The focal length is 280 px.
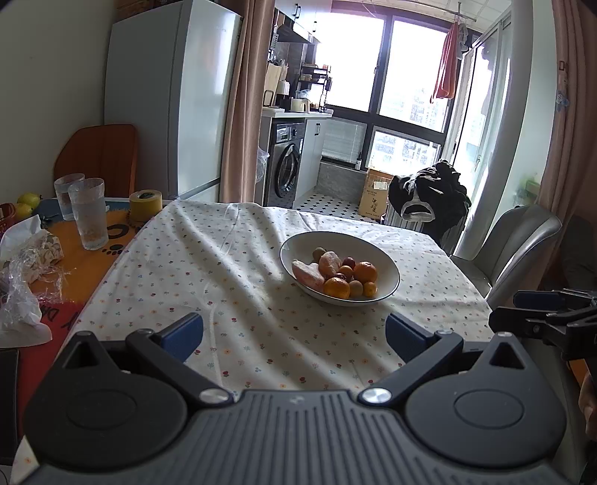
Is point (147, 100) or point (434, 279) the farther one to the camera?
point (147, 100)

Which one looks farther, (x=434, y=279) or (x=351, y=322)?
(x=434, y=279)

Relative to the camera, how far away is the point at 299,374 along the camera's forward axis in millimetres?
303

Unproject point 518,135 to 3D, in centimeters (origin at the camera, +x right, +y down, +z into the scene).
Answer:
(112.3, -57.3, 96.4)

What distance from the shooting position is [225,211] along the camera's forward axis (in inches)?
25.61

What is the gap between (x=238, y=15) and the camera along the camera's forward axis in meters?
0.936

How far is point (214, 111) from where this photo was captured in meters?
1.112

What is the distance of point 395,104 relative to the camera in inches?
97.63

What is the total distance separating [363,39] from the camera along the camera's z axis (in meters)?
2.254

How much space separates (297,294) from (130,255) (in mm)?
300

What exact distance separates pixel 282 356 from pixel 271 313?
0.072 metres

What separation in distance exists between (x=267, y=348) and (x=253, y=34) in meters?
1.389

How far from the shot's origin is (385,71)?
2332 mm

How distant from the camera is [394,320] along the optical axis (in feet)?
0.435

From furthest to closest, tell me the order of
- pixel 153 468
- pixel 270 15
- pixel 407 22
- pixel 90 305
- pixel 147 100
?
pixel 407 22, pixel 270 15, pixel 147 100, pixel 90 305, pixel 153 468

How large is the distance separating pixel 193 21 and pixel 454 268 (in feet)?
3.926

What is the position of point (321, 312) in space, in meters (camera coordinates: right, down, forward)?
(0.039, 0.092, 0.397)

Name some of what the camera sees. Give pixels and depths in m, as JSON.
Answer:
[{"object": "tabletop", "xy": [238, 276], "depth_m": 0.430}]
